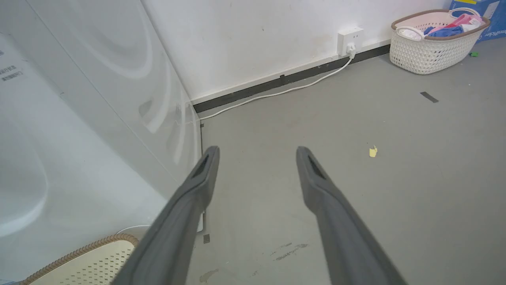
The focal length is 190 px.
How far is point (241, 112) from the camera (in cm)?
80.4
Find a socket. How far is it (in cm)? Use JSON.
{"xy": [350, 36], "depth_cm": 75.3}
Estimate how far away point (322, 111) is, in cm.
70.4
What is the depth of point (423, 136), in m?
0.547
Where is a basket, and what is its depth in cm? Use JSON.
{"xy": [425, 54], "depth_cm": 67.0}
